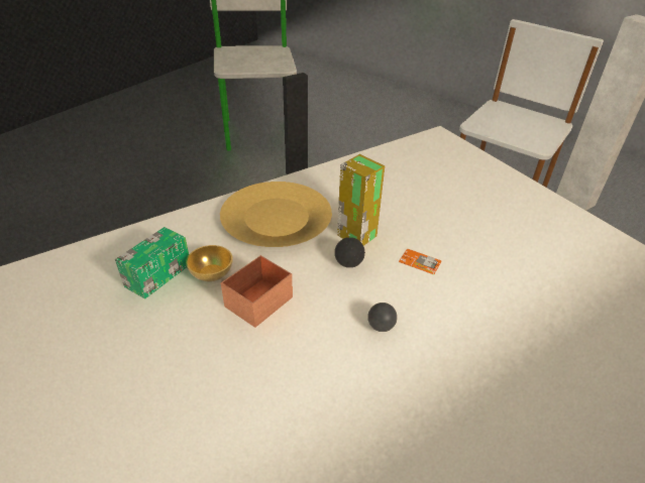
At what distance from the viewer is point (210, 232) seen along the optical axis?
3.905ft

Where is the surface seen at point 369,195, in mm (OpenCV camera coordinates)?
(102, -99, 1076)

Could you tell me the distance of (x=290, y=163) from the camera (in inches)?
103.71

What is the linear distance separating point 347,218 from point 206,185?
5.753 ft

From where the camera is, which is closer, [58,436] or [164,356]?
[58,436]

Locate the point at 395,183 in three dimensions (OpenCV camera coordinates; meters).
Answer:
(0.199, -0.160, 1.373)

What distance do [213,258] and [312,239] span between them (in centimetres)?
22.9

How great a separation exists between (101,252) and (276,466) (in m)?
0.637

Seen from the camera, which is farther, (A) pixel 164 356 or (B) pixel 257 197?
(B) pixel 257 197

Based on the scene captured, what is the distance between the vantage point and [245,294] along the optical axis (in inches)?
40.60

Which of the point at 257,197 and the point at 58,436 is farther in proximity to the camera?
the point at 257,197

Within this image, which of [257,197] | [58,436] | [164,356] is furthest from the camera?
[257,197]

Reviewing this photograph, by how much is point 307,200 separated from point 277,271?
317 millimetres

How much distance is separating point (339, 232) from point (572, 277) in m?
0.536

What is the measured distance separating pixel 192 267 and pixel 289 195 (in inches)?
13.62

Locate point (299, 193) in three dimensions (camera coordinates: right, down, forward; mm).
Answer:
(-59, -124, 1303)

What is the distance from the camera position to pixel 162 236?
1053mm

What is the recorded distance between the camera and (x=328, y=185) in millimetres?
1357

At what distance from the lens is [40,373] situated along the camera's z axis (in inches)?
34.80

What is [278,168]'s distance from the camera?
2.878 meters

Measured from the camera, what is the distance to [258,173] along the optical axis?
2832mm

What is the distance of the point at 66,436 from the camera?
795mm

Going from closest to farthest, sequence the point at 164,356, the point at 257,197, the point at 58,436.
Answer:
the point at 58,436, the point at 164,356, the point at 257,197
